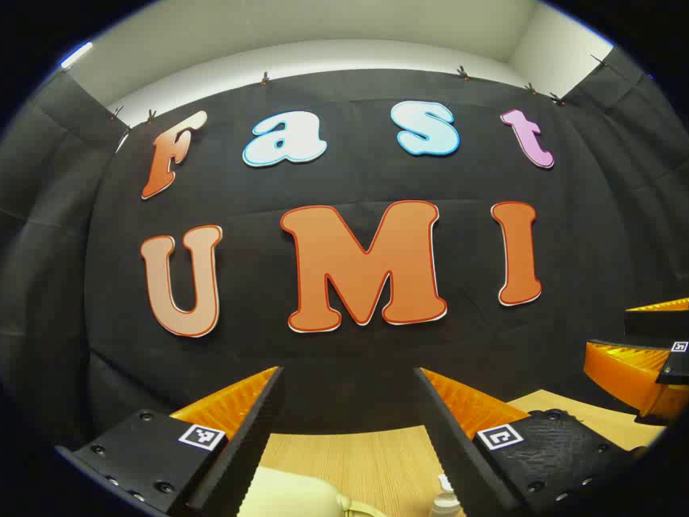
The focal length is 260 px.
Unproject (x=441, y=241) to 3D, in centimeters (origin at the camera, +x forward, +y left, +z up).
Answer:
(63.5, -25.3, 5.3)

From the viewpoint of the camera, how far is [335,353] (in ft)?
2.026

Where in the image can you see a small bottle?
[442, 506]

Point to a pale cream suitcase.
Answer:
[293,510]

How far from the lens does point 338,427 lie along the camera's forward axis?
2.002 feet

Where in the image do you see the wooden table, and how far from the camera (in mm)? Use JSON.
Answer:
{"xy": [357, 454], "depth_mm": 504}

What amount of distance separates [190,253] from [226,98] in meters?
0.649

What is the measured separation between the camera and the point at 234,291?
24.53 inches

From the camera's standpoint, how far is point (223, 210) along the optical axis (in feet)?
2.123

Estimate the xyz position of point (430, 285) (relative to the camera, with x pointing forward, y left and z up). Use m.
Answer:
(0.628, -0.222, -0.077)

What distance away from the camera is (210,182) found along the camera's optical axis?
65.5 centimetres

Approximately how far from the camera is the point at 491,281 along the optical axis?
0.625m

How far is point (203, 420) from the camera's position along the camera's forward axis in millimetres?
70

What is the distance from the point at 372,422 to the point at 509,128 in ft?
3.984

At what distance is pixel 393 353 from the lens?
0.621m

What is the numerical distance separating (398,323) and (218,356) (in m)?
0.511

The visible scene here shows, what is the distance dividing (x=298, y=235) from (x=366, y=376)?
1.503 feet
